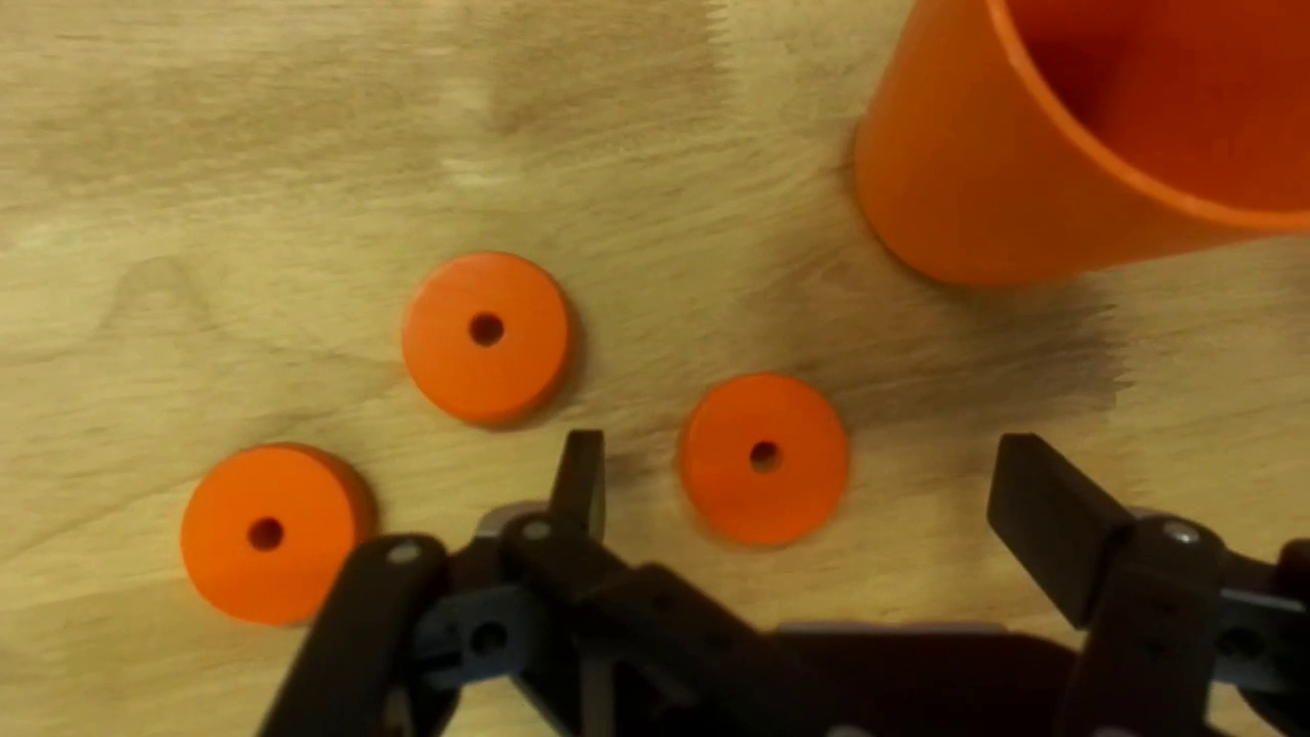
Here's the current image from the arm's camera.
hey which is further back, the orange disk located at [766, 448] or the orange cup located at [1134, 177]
The orange disk is deeper.

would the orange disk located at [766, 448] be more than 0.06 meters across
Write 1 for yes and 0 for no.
0

